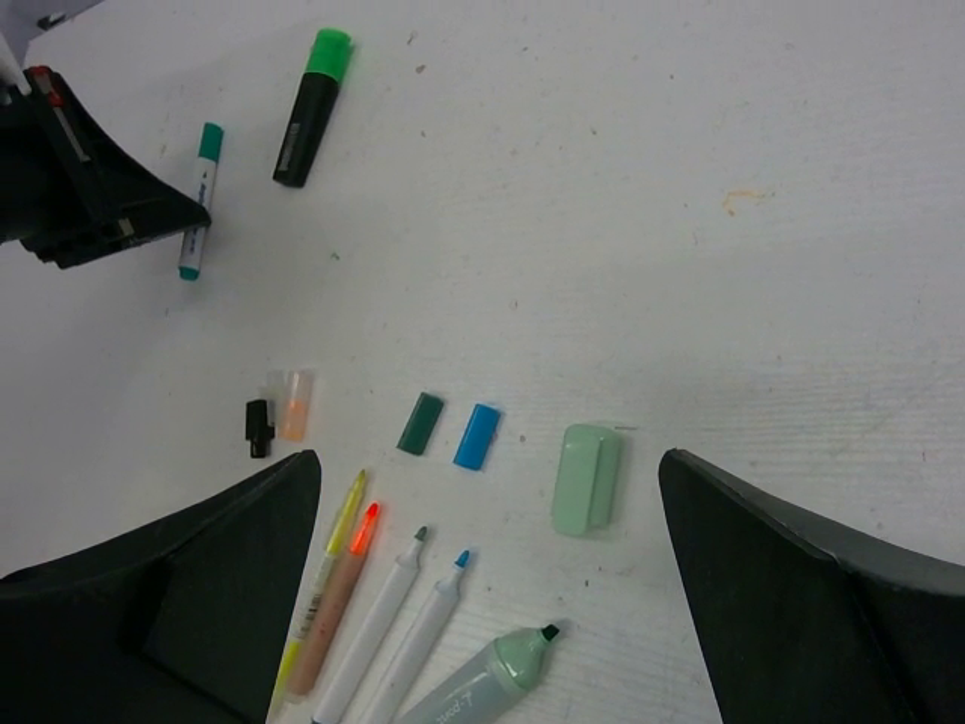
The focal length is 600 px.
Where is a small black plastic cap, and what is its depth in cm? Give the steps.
Pixel: (258, 427)
Edges: (260, 398), (260, 457)
Size in the image = 457 - 398 = 59 px
Real size ≈ 3.4 cm
Depth = focal length * real size / size in the image = 600 * 3.4 / 59 = 34.6 cm
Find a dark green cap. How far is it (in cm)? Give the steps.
Pixel: (421, 423)
Edges: (408, 453), (433, 395)
Size in the image = sqrt((433 - 408)^2 + (453 - 395)^2) = 63 px
Real size ≈ 3.1 cm
Depth = focal length * real size / size in the image = 600 * 3.1 / 63 = 29.5 cm
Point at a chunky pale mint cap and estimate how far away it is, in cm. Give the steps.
Pixel: (585, 478)
Edges: (577, 535), (595, 425)
Size in the image = sqrt((595 - 577)^2 + (535 - 425)^2) = 111 px
Real size ≈ 4.5 cm
Depth = focal length * real size / size in the image = 600 * 4.5 / 111 = 24.3 cm
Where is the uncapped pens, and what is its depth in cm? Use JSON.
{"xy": [400, 589], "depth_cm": 28.0}
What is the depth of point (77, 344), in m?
0.476
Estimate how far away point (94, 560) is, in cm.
8.0
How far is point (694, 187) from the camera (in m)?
0.261
